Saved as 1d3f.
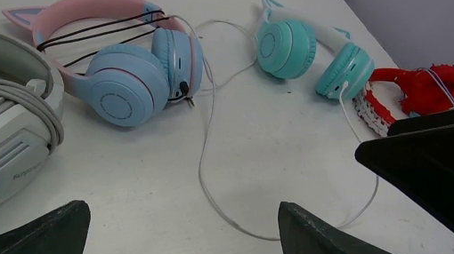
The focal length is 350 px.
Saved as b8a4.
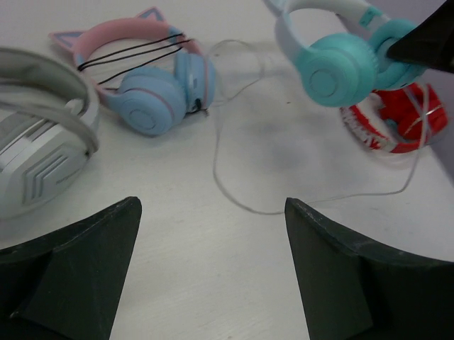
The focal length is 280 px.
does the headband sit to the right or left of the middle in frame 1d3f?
Left
